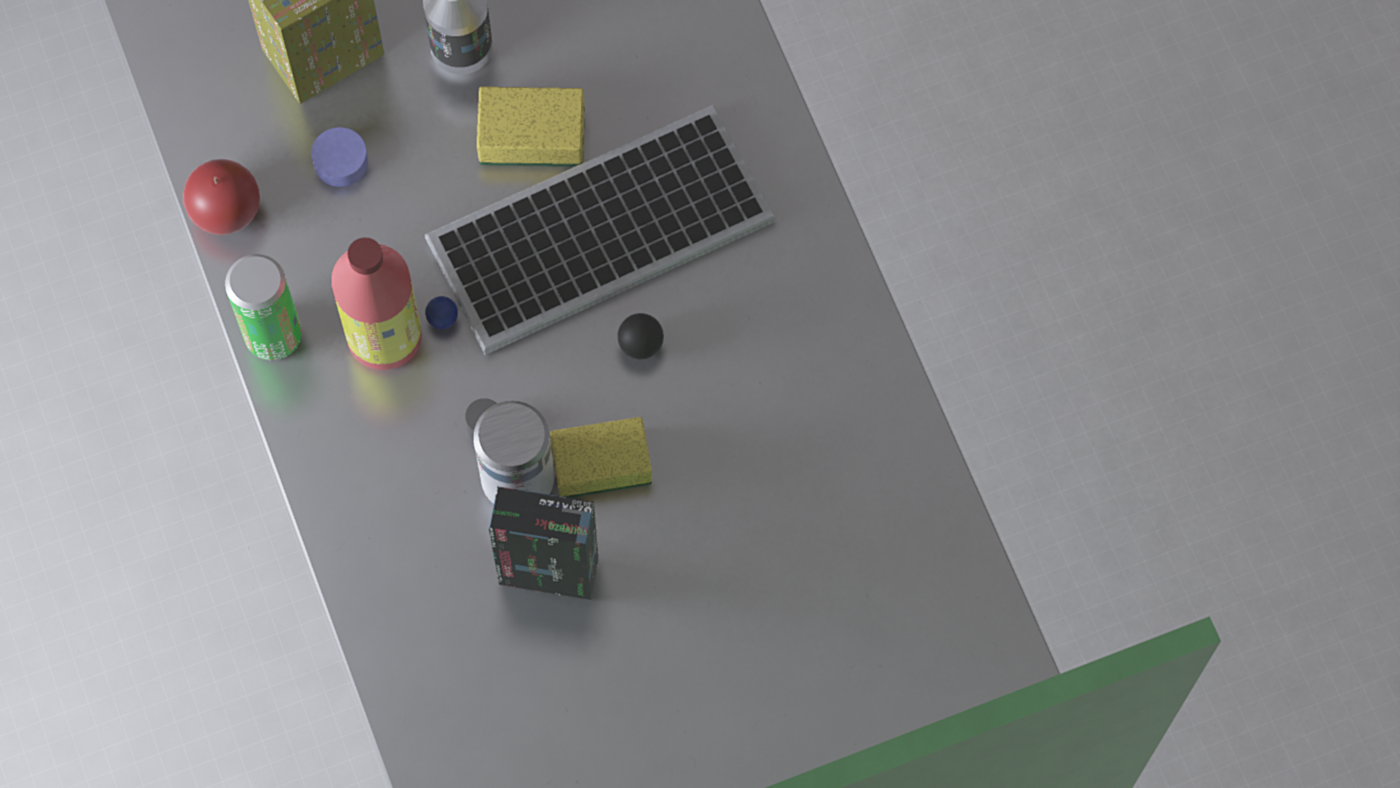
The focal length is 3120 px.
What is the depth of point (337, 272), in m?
2.746
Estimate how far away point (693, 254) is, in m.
2.899
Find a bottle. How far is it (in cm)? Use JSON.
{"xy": [377, 304], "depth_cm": 273.7}
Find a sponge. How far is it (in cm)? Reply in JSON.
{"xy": [531, 126], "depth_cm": 291.2}
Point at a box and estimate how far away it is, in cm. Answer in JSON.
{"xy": [544, 542], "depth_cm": 265.5}
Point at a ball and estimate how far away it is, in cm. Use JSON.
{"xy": [640, 336], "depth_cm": 284.0}
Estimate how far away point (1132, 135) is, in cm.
385.5
